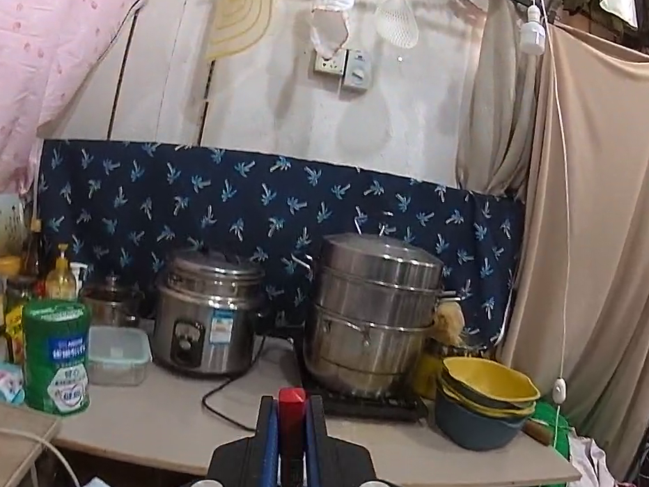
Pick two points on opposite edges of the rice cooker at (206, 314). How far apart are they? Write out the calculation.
Actual span ≈ 22.2 cm
Edge pixels: (156, 308), (254, 321)
Span in pixels = √((254 − 156)² + (321 − 308)²) = 99 px
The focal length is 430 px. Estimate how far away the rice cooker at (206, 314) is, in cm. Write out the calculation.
Distance = focal length × actual span / span in pixels = 430 × 22.2 / 99 = 96.4 cm
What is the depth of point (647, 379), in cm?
98.6
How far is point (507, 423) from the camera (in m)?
0.77
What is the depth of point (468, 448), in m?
0.82
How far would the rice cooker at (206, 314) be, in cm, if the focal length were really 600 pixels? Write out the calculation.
Distance = focal length × actual span / span in pixels = 600 × 22.2 / 99 = 134.5 cm
